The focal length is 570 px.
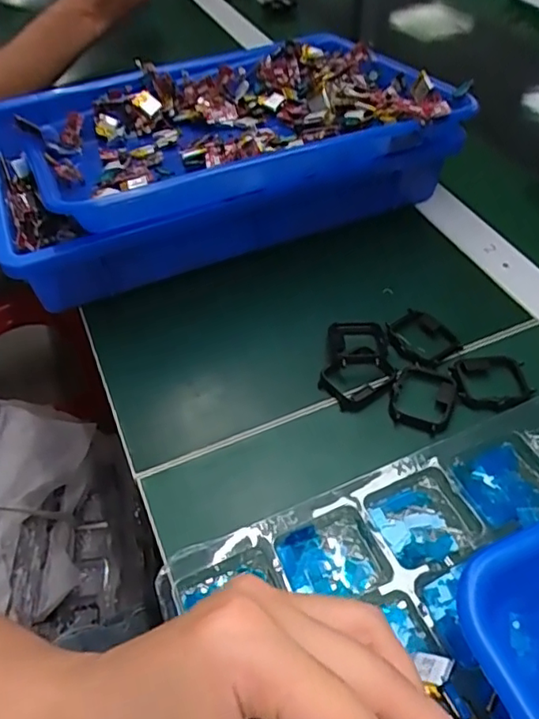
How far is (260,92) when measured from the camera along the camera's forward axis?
506 mm

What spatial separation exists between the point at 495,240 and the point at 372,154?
12.4 centimetres

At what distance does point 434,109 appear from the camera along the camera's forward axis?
1.328 ft

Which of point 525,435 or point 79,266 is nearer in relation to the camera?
point 525,435

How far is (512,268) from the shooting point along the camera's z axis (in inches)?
17.52

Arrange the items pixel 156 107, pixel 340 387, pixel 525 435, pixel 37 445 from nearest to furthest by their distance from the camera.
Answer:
pixel 525 435
pixel 340 387
pixel 156 107
pixel 37 445

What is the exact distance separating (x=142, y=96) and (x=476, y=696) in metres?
0.511

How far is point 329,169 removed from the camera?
412mm

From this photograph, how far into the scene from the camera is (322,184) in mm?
424

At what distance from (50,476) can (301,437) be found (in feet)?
1.842

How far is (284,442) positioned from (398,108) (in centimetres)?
25.7

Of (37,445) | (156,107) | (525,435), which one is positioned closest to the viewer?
(525,435)

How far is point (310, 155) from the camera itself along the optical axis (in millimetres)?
387

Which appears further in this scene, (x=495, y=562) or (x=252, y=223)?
(x=252, y=223)

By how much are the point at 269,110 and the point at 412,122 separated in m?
0.152

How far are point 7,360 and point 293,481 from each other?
1.211 metres

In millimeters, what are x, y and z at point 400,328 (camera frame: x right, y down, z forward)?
(92, -22, 402)

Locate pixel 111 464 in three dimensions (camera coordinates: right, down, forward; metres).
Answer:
(-0.277, 0.183, 1.003)

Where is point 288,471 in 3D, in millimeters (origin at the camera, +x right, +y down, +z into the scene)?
(12, 67, 343)

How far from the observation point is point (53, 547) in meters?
0.818

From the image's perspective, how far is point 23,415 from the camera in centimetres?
84.7

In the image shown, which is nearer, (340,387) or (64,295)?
(340,387)

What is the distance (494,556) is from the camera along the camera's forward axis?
0.241 meters
